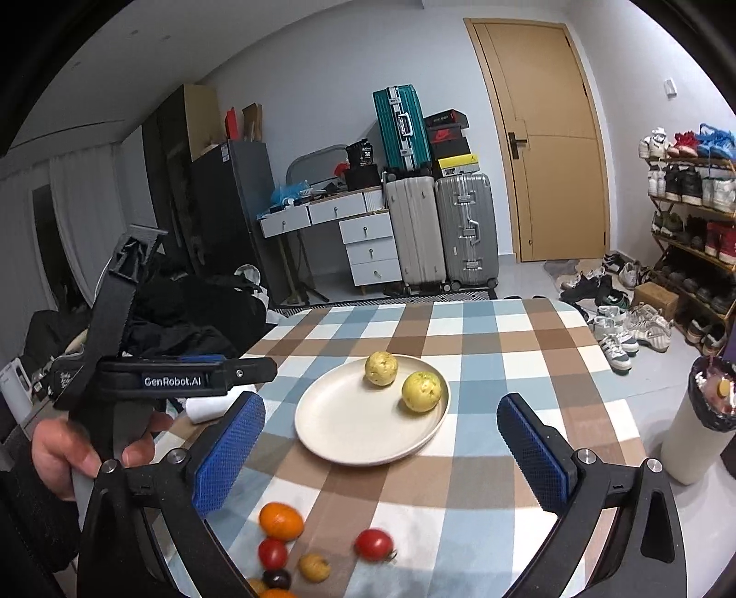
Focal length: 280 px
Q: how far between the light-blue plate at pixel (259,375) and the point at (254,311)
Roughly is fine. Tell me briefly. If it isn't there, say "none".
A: none
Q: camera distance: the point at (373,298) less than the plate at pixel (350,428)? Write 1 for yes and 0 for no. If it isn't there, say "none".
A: 0
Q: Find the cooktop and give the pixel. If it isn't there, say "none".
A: none
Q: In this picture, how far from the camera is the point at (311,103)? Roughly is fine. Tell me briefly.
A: I'd say 6 ft.
